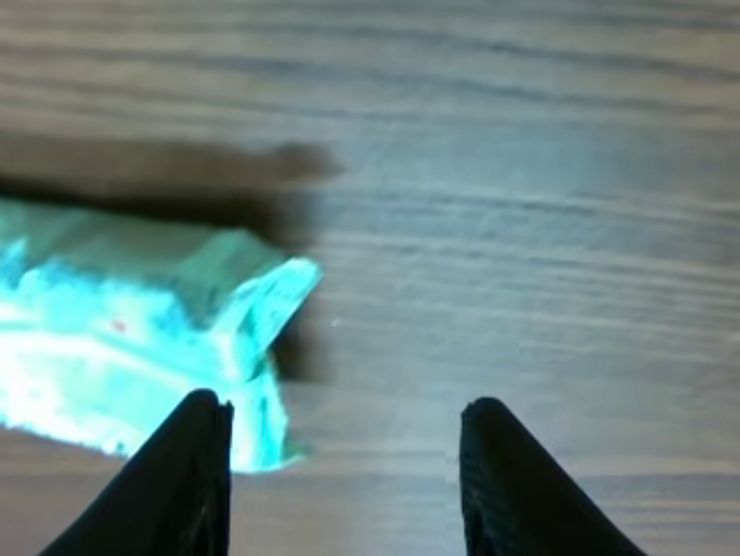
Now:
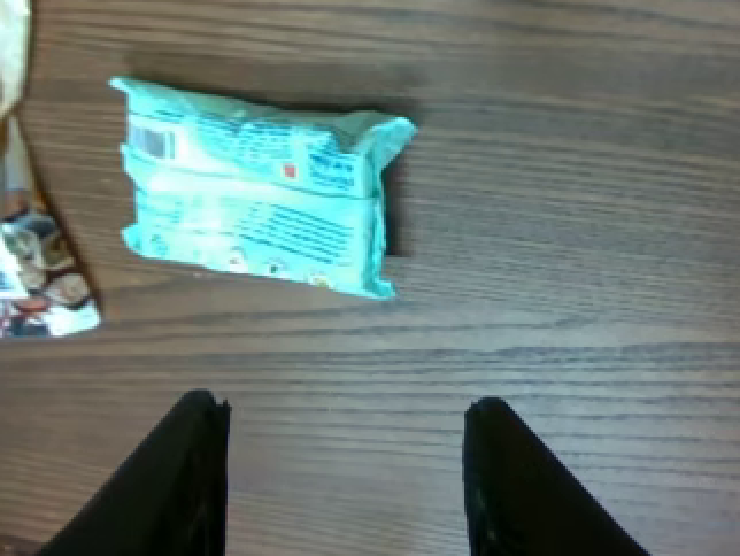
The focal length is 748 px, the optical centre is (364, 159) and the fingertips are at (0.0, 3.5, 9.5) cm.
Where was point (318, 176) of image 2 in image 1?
[166, 345]
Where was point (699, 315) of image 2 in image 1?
[739, 448]
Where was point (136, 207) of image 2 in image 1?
out of view
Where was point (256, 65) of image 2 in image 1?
[40, 141]
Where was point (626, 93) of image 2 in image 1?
[671, 189]
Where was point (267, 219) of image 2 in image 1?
[101, 380]
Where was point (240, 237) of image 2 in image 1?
[63, 399]
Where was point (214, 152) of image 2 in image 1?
out of view
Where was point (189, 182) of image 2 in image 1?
out of view
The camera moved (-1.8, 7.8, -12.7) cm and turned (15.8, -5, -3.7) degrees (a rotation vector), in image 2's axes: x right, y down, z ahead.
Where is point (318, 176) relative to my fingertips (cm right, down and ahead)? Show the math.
In image 1: (166, 345)
Lens distortion: small
With the camera's turn undone = (166, 345) rotated by (-15.8, 5, 3.7) degrees = (197, 567)
Disparity in y = 567 - 176 = 391 px
Pixels from centre = 567 - 159 = 408 px
Depth = (focal length · move down - pixels from centre · move ahead) / disparity = (748 · 7.8 - 408 · (-12.7)) / 391 = (5834.4 - (-5181.6)) / 391 = 11016 / 391 = 28.2 cm
Right of the camera = (x - centre x) · depth / focal length = (318 - 364) · 28.2 / 748 = -1.7 cm
Down from the camera = (y - centre y) · depth / focal length = (176 - 159) · 28.2 / 748 = 0.6 cm
Offset = (right, down, depth) - fingertips = (-1.7, 0.6, 28.2) - (0.0, 3.5, 9.5) = (-1.7, -2.9, 18.7) cm
If I closed now, would that point be between the fingertips? no
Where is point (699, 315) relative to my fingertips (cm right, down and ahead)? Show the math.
In image 1: (739, 448)
Lens distortion: small
With the camera's turn undone = (739, 448) rotated by (-15.8, 5, 3.7) degrees = (870, 781)
Disparity in y = 781 - 315 = 466 px
Pixels from centre = 781 - 159 = 622 px
Depth = (focal length · move down - pixels from centre · move ahead) / disparity = (748 · 7.8 - 622 · (-12.7)) / 466 = (5834.4 - (-7899.4)) / 466 = 13733.8 / 466 = 29.5 cm
Right of the camera = (x - centre x) · depth / focal length = (699 - 364) · 29.5 / 748 = 13.2 cm
Down from the camera = (y - centre y) · depth / focal length = (315 - 159) · 29.5 / 748 = 6.2 cm
Offset = (right, down, depth) - fingertips = (13.2, 6.2, 29.5) - (0.0, 3.5, 9.5) = (13.2, 2.7, 20.0) cm
If I closed now, would that point be between the fingertips? no
